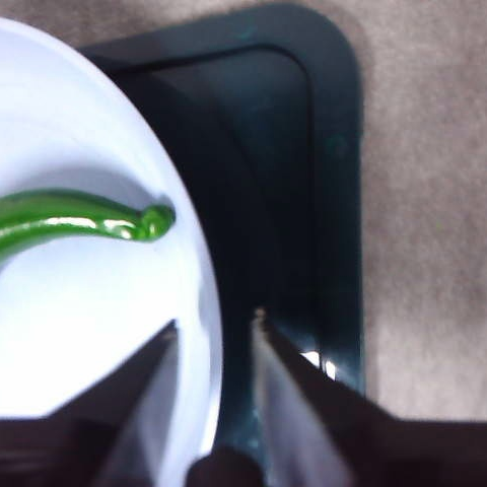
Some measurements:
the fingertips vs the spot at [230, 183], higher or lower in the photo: lower
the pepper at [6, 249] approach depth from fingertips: 3 centimeters
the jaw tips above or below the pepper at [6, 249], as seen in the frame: below
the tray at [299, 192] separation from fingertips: 5 centimeters
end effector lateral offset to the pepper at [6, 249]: left: 7 centimeters
